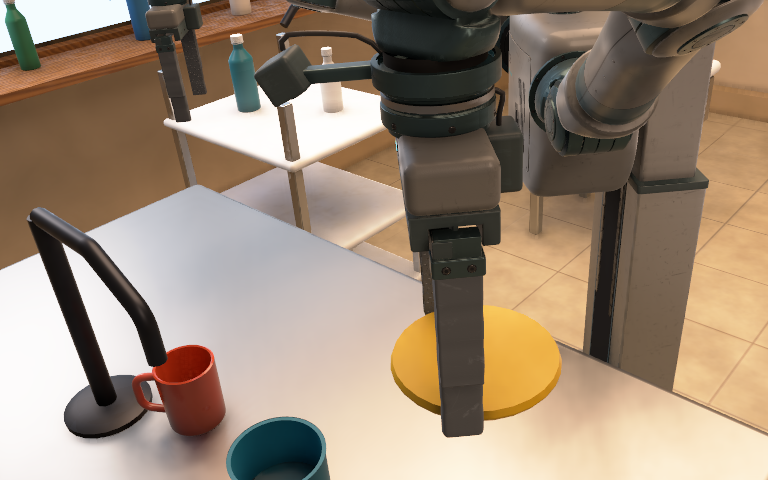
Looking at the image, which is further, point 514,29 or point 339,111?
point 339,111

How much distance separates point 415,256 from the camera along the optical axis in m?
2.267

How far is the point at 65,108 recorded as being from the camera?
257.5 centimetres

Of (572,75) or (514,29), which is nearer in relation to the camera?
(572,75)

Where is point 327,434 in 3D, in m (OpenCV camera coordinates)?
(-0.074, 0.255, 0.923)

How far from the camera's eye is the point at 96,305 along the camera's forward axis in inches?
48.40

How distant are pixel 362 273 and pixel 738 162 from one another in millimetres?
2743

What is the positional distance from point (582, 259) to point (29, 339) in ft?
6.801

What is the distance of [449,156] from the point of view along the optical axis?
1.131 ft

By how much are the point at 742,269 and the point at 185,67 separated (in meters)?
2.299

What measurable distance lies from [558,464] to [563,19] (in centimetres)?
67.8

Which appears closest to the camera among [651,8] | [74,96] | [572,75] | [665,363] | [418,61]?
[418,61]

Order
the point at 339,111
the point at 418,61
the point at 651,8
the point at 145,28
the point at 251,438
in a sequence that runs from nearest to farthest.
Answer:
1. the point at 418,61
2. the point at 651,8
3. the point at 251,438
4. the point at 339,111
5. the point at 145,28

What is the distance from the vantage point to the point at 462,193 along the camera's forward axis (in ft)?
1.131

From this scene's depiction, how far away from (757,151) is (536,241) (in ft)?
4.571

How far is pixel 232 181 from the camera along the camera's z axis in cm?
322.9

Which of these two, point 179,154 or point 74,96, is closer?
point 179,154

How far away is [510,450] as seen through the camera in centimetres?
87.5

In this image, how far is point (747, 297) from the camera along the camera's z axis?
243.9cm

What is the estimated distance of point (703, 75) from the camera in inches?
44.51

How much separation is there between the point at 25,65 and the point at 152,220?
1.066 m

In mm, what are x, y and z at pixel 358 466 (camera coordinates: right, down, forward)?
(-32, 281, 872)

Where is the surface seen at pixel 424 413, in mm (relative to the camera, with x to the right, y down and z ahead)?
(54, 232, 942)
